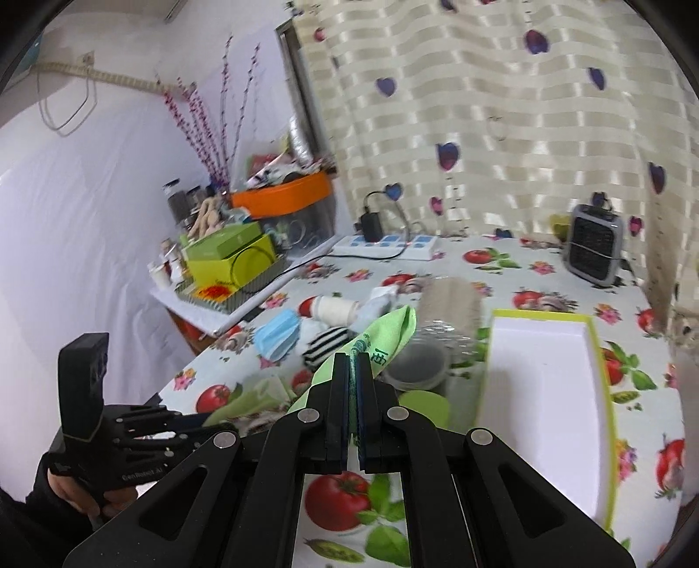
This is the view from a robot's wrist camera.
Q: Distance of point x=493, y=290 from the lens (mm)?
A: 411 millimetres
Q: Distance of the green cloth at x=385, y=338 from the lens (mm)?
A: 140 millimetres
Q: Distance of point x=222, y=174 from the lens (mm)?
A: 843 millimetres
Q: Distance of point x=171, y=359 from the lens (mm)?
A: 1048 millimetres
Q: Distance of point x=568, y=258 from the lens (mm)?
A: 377 millimetres
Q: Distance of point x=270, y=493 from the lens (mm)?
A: 47 millimetres
